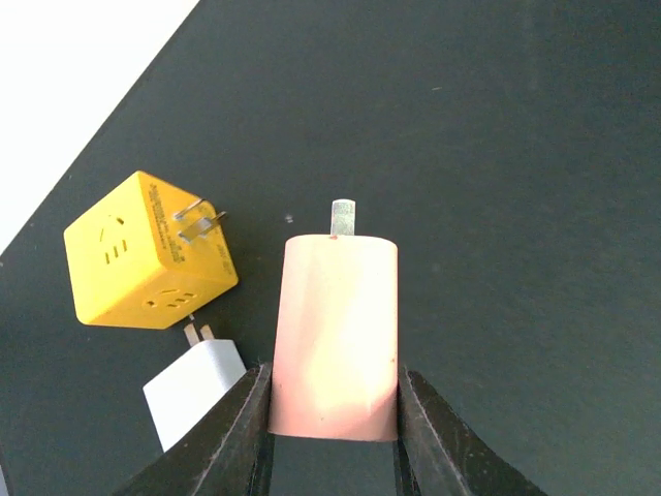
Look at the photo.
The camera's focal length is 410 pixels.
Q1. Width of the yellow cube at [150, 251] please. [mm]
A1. About 81 mm, judging by the image.

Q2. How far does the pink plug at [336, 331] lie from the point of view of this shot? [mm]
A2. That's 83 mm.

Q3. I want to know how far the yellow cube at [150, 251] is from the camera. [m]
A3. It's 0.187 m away.

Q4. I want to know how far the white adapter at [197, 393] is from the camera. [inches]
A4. It's roughly 7.8 in from the lens.

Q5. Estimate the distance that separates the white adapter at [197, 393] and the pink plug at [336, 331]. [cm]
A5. Around 14.2 cm, point to point.

